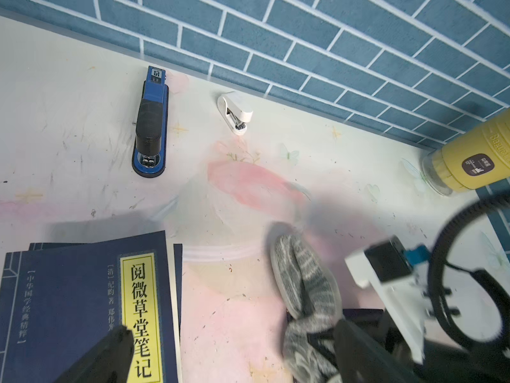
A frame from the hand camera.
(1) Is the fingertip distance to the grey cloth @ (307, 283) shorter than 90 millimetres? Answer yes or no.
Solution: No
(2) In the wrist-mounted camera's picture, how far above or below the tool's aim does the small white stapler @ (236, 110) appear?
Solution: 59 millimetres up
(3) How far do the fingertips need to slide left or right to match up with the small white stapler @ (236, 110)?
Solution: 6 millimetres to the right
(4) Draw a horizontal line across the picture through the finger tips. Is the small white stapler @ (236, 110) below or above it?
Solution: Above
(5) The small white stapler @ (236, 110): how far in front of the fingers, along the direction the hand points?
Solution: 293 millimetres
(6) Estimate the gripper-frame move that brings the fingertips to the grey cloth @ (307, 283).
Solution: 94 millimetres to the right, 120 millimetres down, 138 millimetres forward
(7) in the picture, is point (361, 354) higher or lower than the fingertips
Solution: Lower
